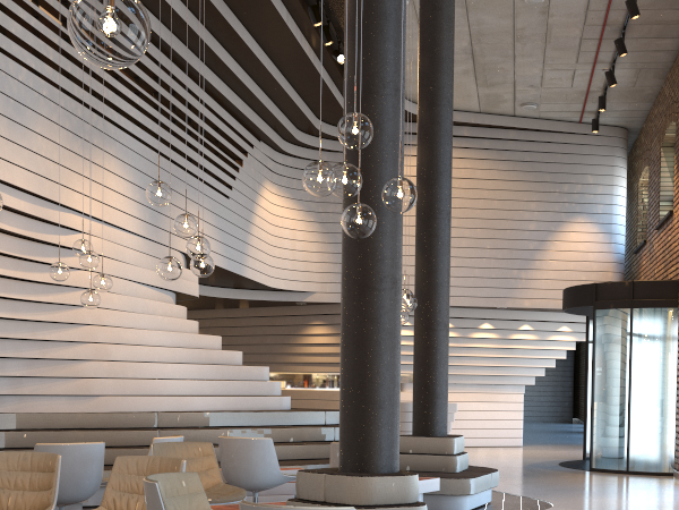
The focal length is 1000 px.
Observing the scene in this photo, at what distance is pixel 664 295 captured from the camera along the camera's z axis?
13915 mm

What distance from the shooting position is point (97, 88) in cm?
1077

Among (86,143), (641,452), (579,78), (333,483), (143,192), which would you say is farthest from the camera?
(579,78)

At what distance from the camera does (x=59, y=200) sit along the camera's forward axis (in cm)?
978

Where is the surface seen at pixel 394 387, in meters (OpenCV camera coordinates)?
(0.33, 0.80, 6.04)

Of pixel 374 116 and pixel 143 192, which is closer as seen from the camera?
pixel 374 116

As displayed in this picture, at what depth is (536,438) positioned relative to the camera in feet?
76.4

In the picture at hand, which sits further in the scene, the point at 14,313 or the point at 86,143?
the point at 86,143

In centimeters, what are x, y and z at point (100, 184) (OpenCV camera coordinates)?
(-244, -69, 1077)

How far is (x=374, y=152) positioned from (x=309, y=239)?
1228 centimetres

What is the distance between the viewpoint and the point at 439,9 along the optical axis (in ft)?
35.3

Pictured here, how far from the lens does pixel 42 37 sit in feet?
32.1

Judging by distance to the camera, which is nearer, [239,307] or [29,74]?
[29,74]

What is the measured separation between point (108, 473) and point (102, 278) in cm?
206

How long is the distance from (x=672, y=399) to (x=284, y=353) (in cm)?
840

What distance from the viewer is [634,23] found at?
1386 centimetres

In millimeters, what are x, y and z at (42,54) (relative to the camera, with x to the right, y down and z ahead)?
(-2645, -1744, 9657)

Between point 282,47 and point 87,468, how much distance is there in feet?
26.1

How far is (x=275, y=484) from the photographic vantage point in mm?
8880

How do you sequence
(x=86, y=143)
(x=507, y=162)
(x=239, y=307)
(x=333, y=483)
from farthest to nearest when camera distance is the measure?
(x=239, y=307) → (x=507, y=162) → (x=86, y=143) → (x=333, y=483)

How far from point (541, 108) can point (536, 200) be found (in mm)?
1693

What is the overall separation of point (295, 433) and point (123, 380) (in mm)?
2050

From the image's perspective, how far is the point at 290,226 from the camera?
18.2m
